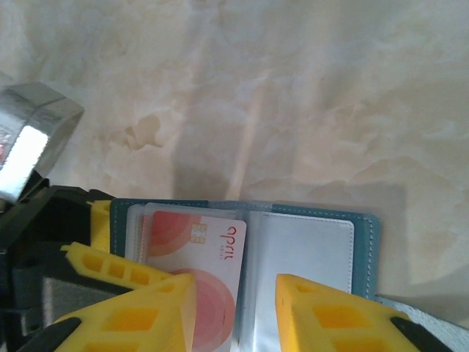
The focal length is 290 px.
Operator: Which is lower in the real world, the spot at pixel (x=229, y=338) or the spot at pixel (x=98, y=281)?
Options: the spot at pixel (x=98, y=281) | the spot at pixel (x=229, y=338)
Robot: the spot at pixel (x=229, y=338)
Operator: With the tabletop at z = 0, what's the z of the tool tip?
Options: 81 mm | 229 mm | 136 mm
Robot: 81 mm
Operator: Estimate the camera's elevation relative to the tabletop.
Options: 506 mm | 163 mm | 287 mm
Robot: 163 mm
